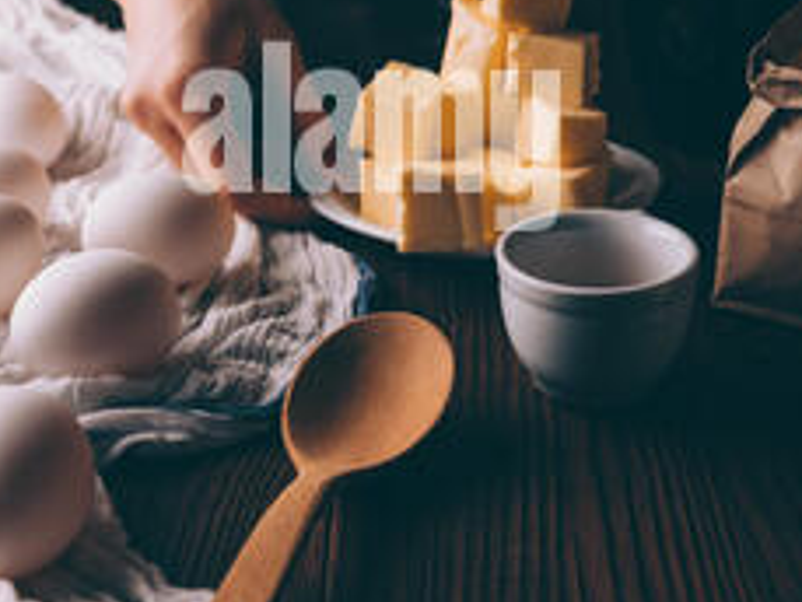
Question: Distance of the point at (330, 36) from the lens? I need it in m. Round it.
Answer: 0.72

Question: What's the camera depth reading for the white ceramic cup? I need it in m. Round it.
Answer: 0.49

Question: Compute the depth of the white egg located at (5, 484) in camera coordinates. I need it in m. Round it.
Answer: 0.45

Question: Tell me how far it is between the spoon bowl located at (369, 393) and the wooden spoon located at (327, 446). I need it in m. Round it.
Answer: 0.03

